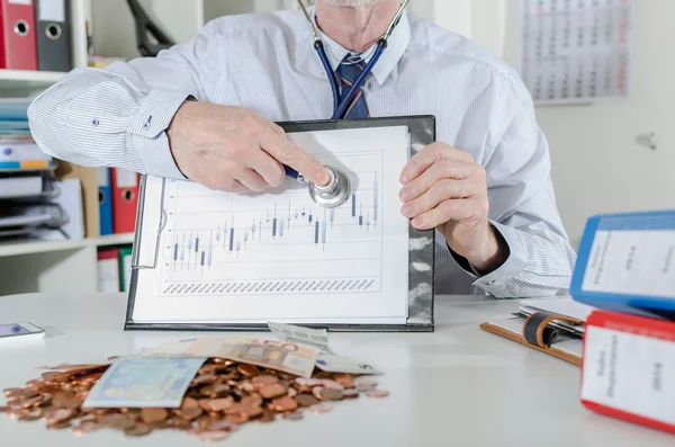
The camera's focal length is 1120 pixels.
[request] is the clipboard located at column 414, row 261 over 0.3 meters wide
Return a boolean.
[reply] false
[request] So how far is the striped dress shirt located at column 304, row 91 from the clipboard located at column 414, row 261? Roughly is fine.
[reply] Just about 0.48 meters.
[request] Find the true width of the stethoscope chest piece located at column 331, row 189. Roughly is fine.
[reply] Around 0.04 meters across.
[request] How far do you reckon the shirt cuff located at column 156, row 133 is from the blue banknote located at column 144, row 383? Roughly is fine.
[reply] approx 0.39 meters
